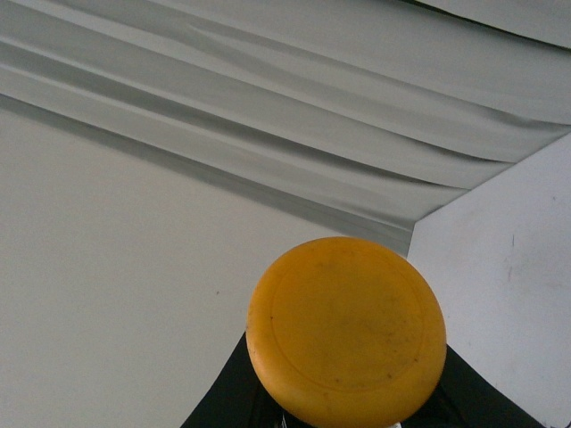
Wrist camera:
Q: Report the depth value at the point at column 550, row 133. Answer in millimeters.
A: 466 mm
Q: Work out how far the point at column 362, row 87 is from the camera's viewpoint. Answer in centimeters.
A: 45.8 cm
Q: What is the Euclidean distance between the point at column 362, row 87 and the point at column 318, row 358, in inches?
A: 17.7 in
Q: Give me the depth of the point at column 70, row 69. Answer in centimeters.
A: 60.2 cm
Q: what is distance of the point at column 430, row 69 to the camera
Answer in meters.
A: 0.391 m
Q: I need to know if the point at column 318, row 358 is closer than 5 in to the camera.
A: yes
